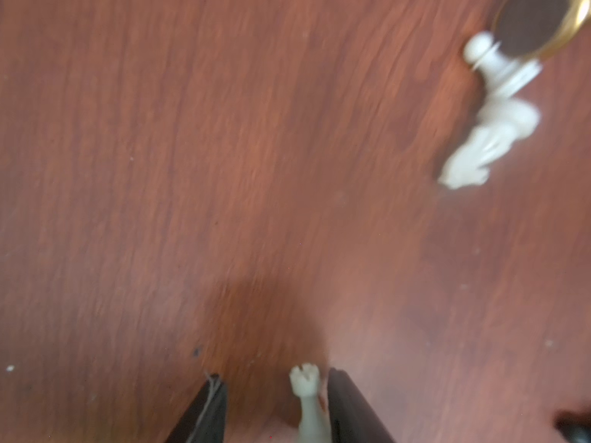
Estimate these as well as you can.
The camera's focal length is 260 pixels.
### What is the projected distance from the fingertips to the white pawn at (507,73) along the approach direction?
4.0 centimetres

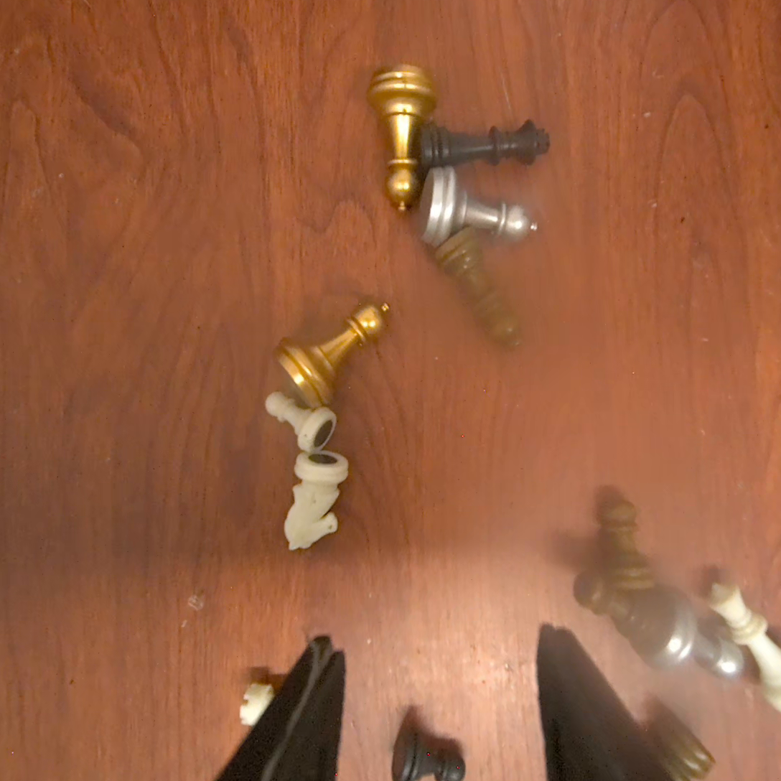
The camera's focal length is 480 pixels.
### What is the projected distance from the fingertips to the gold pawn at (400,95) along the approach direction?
12.7 centimetres

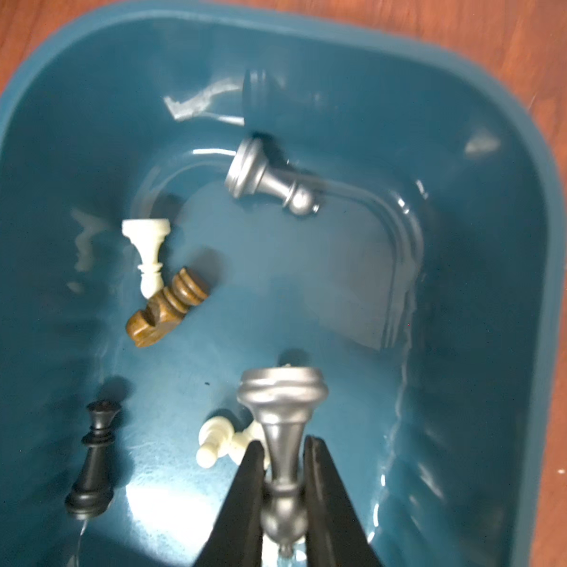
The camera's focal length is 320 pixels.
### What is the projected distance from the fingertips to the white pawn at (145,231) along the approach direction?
6.8 centimetres

